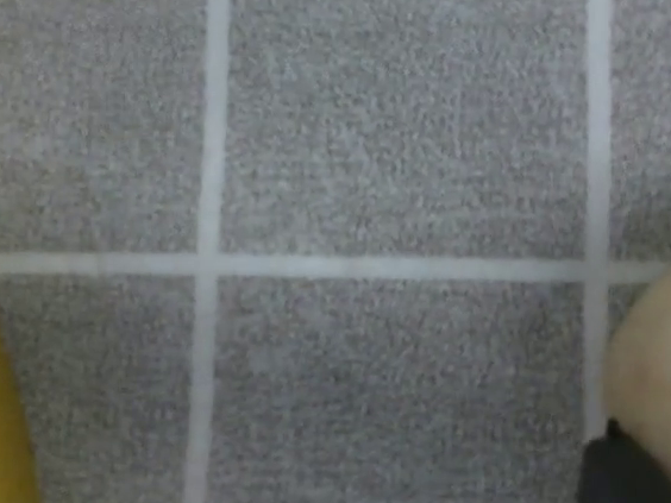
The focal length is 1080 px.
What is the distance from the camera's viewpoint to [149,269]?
0.437 ft

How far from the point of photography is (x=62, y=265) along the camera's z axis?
13.4 cm

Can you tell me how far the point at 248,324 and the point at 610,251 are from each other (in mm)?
44

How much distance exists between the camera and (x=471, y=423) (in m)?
0.128

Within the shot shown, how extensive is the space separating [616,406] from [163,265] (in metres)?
0.056

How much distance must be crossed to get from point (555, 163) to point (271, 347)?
0.041 m

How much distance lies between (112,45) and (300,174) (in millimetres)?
30

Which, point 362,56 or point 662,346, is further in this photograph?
point 362,56

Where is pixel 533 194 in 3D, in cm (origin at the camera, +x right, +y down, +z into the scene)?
(2.4, -0.7, 13.1)

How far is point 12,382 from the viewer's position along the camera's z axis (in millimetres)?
131

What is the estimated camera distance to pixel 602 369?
123mm

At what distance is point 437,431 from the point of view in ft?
0.421

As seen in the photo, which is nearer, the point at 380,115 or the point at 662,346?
the point at 662,346

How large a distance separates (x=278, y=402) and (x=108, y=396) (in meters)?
0.021

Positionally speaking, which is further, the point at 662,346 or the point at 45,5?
the point at 45,5

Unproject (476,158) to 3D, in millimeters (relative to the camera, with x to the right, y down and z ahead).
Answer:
(17, -11, 133)

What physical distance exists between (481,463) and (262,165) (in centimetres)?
4.5

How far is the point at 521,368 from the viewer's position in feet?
0.422

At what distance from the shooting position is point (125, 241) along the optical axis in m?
0.134

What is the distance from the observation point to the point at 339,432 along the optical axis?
0.129 meters

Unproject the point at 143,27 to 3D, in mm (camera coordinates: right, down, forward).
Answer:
(-25, -29, 138)
